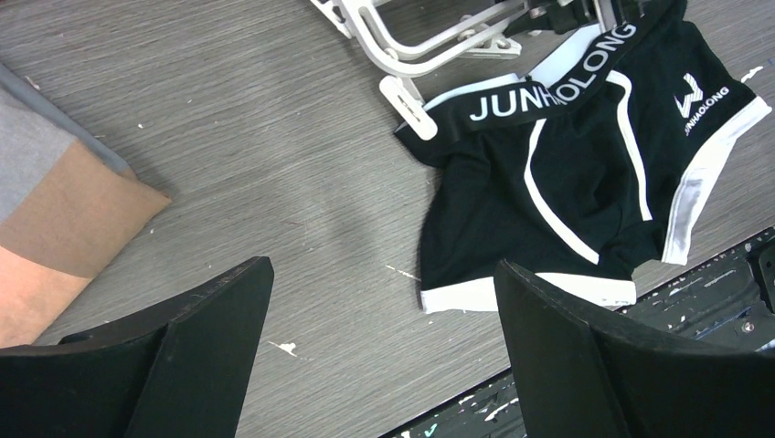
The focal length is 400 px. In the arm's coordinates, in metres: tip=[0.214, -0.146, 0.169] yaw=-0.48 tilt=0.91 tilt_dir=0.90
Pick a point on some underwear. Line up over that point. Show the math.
Underwear: pixel (493, 210)
Spot straight below the gripper: (336, 247)
Gap right in the picture ≈ 0.126 m
Gap up in the picture ≈ 0.028 m
Picture right, in the arm's axes = (cos(yaw), sin(yaw)) = (cos(-0.48), sin(-0.48)) = (0.887, -0.462)
Picture up, in the arm's axes = (-sin(yaw), cos(yaw)) = (0.462, 0.887)
Move = gap right × picture right + gap up × picture up = 0.126 × (0.887, -0.462) + 0.028 × (0.462, 0.887) = (0.125, -0.033) m
New position = tip + move = (0.214, -0.146) + (0.125, -0.033) = (0.339, -0.179) m
Length of the move = √(0.125² + (-0.033)²) = 0.129 m
Already lined up (within 0.02 m)? 0.129 ≥ 0.02, so no
